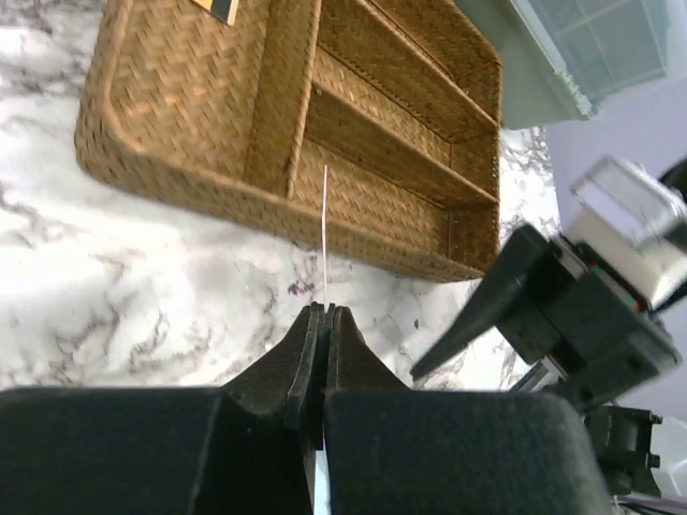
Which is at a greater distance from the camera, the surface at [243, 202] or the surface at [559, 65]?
the surface at [559, 65]
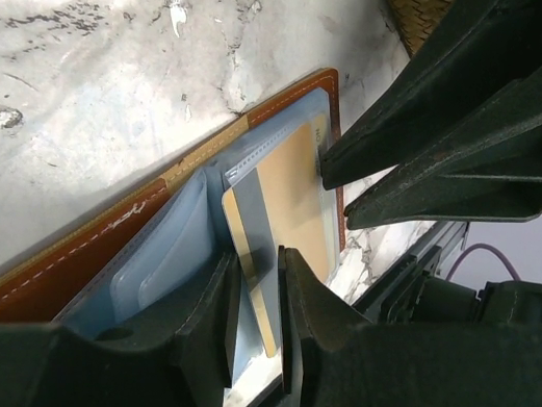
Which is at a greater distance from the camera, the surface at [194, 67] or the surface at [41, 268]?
the surface at [194, 67]
